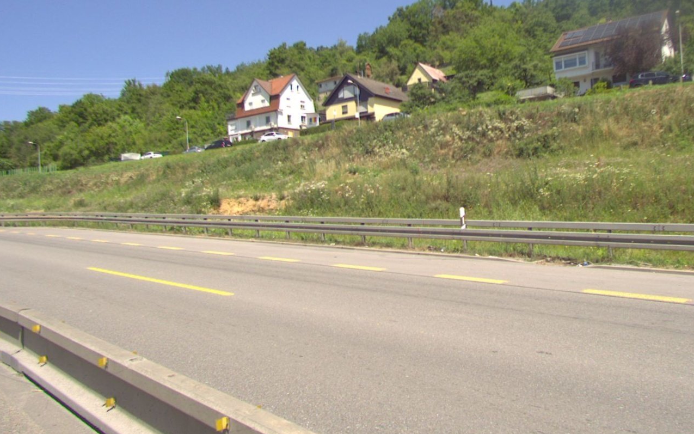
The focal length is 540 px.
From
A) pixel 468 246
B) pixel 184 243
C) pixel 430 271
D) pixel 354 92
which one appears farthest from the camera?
pixel 354 92

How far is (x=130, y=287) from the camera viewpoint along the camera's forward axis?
10178mm

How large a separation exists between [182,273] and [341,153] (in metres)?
33.3

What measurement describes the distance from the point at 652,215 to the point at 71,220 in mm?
33112

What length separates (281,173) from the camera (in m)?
46.8

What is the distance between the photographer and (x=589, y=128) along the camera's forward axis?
34240 millimetres

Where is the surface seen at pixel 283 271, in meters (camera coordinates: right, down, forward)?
(-1.36, 1.15, 12.19)

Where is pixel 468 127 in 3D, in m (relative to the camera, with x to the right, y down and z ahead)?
(9.13, -6.52, 39.84)

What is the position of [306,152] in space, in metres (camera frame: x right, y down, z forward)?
(-3.52, -5.56, 48.22)

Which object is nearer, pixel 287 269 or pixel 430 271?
pixel 430 271

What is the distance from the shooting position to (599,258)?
12216mm

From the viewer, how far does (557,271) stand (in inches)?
432

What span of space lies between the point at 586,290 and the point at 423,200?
1283 cm

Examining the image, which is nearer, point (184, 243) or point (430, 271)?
point (430, 271)

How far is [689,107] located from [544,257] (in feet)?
84.7

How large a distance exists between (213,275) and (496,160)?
26.8m

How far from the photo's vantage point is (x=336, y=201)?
25.1 m

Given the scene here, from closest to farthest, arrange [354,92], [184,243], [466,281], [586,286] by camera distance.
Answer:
[586,286] → [466,281] → [184,243] → [354,92]

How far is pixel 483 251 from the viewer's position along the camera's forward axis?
14.3 metres

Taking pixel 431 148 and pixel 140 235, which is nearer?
pixel 140 235

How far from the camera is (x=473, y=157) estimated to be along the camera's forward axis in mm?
36641

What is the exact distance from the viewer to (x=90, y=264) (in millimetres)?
14693

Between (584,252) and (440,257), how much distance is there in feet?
12.9
